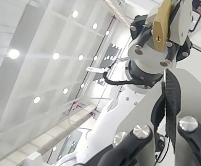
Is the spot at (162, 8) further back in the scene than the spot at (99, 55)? no
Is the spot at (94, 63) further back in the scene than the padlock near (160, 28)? yes
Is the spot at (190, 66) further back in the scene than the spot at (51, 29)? no
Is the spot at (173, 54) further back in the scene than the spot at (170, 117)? yes
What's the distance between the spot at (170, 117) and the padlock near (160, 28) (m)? 0.110
